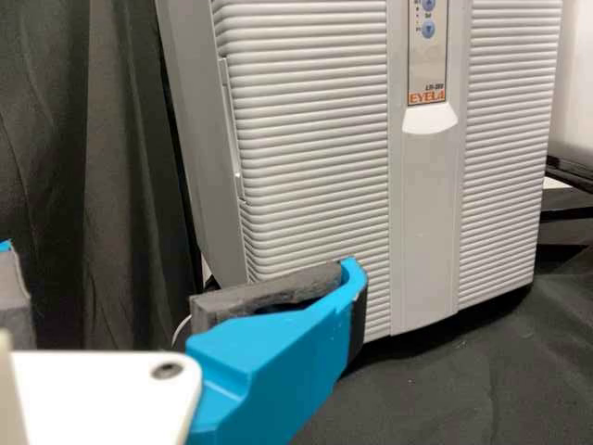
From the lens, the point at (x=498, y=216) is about 41.5 cm away.
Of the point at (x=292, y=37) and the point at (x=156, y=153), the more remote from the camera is the point at (x=156, y=153).
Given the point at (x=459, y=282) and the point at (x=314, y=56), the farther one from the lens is the point at (x=459, y=282).
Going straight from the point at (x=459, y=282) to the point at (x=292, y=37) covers 27.8 cm.
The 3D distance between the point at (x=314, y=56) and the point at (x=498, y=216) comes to 24.8 cm.
